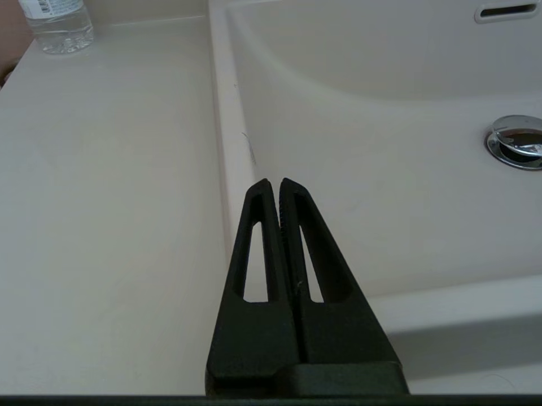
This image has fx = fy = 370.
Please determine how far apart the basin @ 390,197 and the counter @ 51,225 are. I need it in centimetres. 29.5
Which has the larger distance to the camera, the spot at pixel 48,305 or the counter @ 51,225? counter @ 51,225
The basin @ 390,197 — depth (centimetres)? 33.9
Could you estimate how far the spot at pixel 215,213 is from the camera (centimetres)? 30.3
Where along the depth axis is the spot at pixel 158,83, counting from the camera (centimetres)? 42.5
